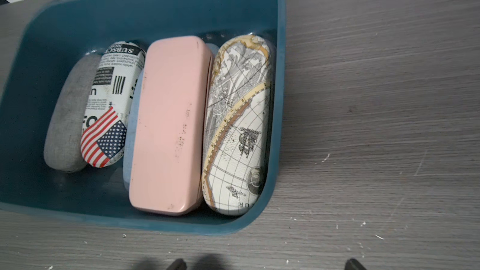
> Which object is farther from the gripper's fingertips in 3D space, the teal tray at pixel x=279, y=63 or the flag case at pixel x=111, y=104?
flag case
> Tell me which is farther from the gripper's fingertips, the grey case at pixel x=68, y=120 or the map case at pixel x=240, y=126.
grey case
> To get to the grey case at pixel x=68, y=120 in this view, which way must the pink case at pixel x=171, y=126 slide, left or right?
left
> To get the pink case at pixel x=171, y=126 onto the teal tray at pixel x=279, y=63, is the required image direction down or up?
up
